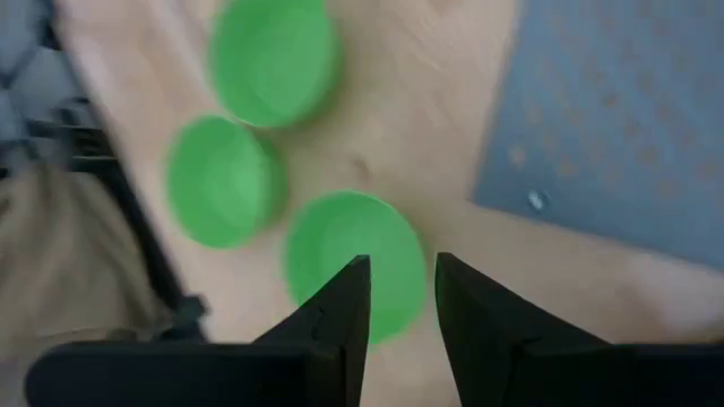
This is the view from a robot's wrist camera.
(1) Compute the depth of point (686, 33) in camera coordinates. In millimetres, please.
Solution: 214 mm.
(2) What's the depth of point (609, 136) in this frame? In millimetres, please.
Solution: 234 mm.
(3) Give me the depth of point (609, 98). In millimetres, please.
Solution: 233 mm.
